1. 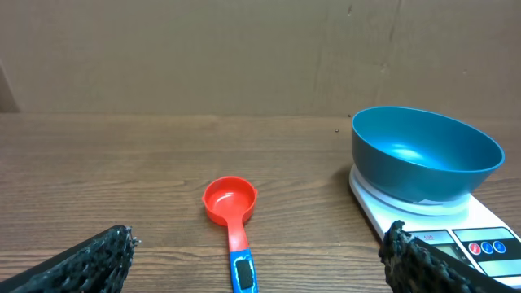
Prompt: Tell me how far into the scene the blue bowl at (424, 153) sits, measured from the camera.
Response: around 15.1 inches

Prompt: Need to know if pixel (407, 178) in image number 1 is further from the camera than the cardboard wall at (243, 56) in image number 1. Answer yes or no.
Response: no

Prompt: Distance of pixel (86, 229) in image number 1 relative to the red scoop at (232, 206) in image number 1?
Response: around 6.8 inches

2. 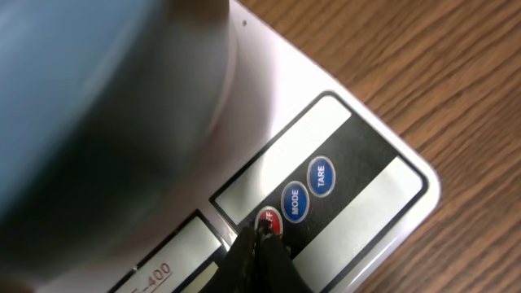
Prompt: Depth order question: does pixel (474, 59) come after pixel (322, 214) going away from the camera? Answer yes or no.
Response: yes

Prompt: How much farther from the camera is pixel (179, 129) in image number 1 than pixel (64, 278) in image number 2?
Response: 17.2 inches

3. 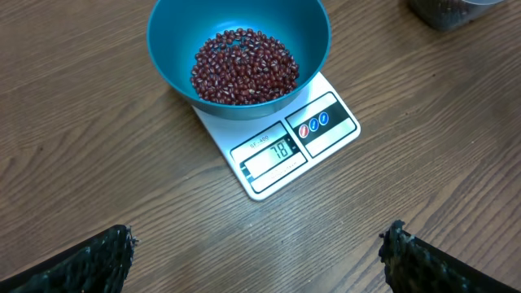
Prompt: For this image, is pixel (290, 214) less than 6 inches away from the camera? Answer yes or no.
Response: no

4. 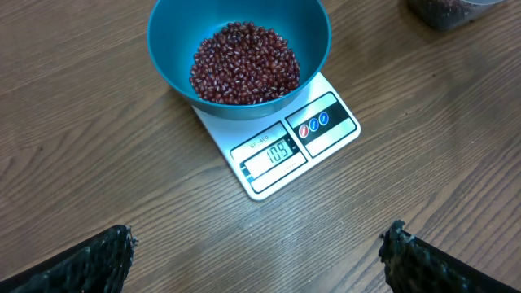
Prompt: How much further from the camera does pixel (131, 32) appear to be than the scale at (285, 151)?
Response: around 2.8 inches

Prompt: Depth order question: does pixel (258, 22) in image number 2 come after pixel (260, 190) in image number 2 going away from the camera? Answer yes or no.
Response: yes

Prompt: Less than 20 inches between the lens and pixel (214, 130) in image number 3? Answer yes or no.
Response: yes

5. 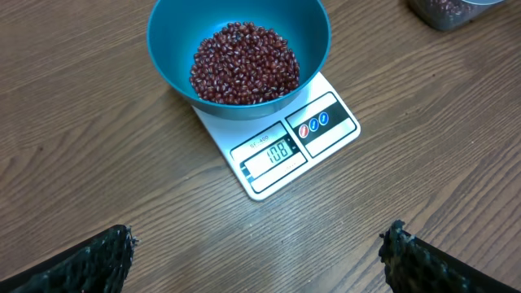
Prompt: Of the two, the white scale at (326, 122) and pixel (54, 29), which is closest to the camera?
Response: the white scale at (326, 122)

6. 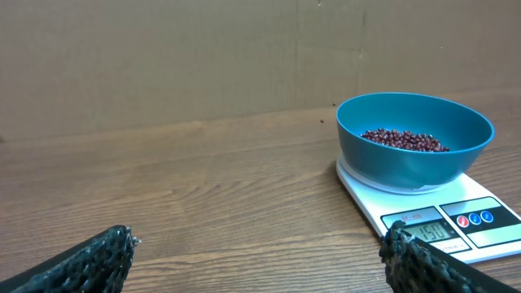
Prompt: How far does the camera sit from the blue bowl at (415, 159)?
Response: around 10.1 inches

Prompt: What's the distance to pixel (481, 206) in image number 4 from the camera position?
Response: around 11.6 inches

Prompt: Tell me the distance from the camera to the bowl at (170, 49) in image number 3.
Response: around 10.4 inches

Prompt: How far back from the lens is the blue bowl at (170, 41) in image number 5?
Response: around 10.3 inches

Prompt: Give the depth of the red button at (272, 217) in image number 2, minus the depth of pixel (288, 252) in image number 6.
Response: -7.2 inches

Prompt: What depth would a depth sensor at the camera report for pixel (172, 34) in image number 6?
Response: around 20.4 inches

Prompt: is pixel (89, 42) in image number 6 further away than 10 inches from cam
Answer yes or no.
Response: yes

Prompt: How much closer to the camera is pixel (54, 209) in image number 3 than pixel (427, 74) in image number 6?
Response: 13.6 inches

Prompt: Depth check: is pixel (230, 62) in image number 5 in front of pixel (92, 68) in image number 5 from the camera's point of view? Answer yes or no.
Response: yes

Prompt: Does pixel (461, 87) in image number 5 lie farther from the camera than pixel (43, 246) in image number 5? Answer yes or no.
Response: yes

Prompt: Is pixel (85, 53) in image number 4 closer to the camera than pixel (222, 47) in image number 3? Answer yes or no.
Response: no

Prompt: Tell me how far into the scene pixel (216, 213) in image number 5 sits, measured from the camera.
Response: around 11.2 inches

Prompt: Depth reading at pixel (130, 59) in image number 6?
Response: around 20.9 inches

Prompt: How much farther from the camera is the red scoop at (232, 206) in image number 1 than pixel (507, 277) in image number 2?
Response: 9.2 inches

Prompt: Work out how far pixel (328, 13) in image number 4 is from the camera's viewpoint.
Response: around 15.2 inches

